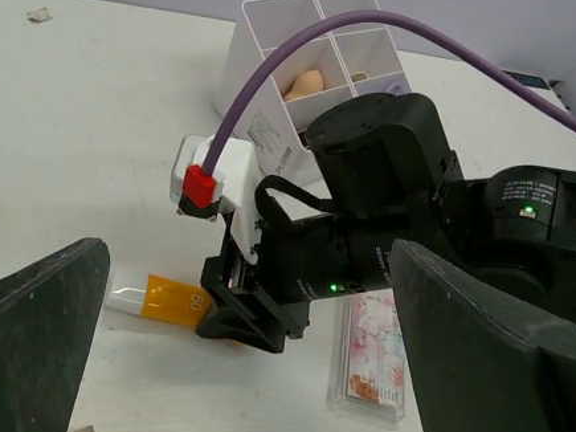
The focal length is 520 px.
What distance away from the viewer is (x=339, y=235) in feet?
1.054

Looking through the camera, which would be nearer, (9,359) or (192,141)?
(9,359)

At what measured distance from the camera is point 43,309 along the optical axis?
10.9cm

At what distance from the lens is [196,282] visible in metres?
0.457

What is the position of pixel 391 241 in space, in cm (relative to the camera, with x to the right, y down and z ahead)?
(5.9, 1.5, 30.5)

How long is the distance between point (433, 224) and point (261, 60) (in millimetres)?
283

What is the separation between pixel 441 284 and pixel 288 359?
357 mm

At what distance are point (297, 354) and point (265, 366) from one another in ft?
0.105

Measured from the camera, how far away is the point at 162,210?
0.487m

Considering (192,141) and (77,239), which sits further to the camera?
(77,239)

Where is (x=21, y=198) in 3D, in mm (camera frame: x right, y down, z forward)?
(-232, -15, 441)

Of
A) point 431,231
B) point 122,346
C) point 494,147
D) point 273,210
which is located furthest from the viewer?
point 494,147

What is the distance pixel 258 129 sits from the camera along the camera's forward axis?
536 millimetres

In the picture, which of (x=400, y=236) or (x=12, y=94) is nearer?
(x=400, y=236)

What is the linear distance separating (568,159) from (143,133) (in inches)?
24.95

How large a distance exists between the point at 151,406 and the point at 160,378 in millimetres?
22

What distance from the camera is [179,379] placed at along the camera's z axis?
40.5 centimetres

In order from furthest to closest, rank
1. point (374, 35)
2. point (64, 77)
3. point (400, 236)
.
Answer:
point (374, 35) > point (64, 77) > point (400, 236)

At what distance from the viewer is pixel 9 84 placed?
50.5cm

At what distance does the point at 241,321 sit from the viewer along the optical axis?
1.268 feet

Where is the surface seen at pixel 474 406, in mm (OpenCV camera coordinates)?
(32, 33, 92)

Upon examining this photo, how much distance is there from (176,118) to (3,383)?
1.609 ft

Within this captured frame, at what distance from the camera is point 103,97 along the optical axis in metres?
0.540
